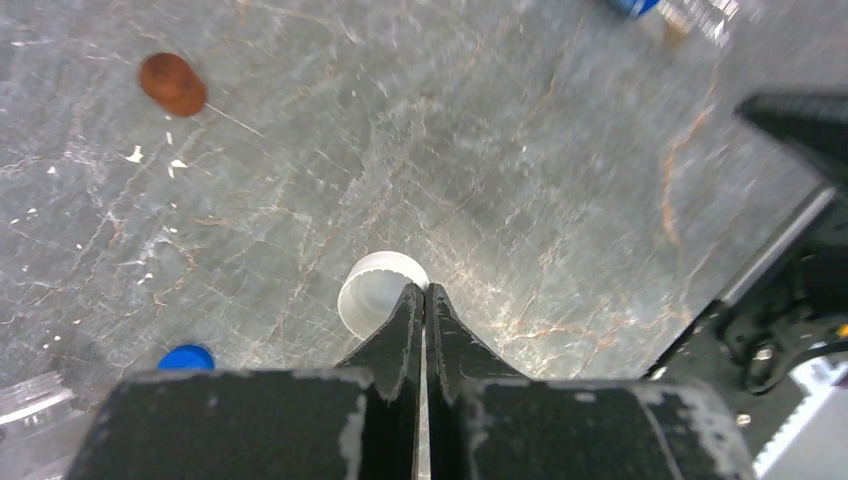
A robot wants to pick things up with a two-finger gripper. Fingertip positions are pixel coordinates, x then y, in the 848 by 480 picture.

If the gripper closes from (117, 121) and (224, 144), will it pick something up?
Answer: No

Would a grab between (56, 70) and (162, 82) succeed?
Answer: No

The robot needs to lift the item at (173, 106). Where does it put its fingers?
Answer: [[146, 117], [212, 66]]

